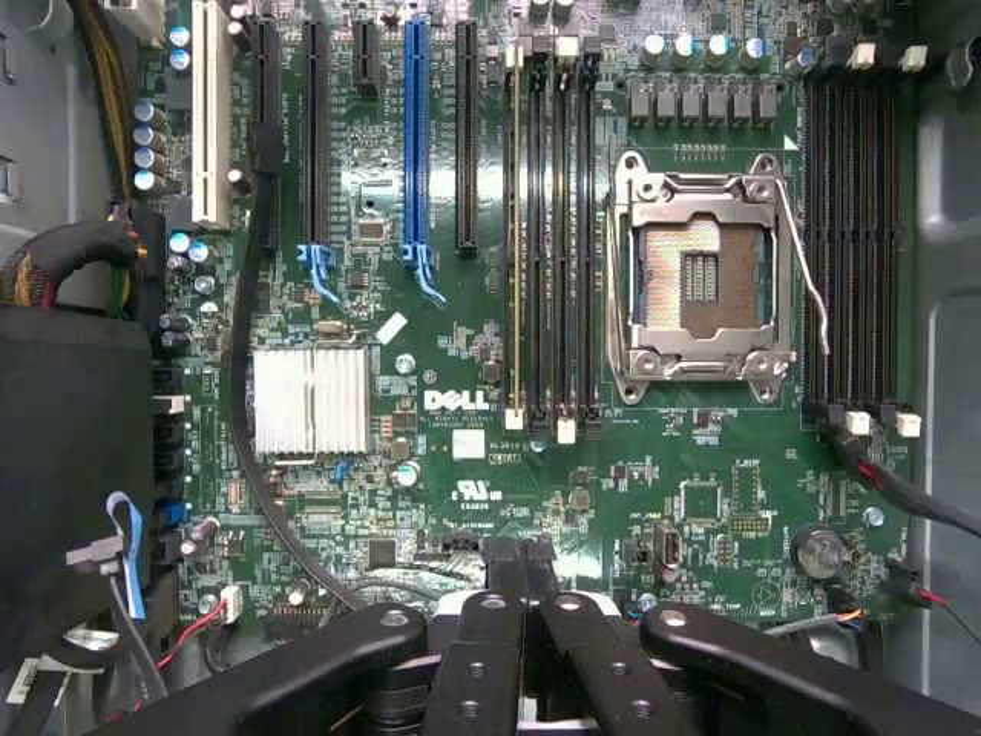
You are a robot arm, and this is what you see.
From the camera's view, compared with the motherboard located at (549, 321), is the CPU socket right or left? Right
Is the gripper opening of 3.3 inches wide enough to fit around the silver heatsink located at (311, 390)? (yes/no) Yes
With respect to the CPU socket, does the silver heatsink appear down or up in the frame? Down
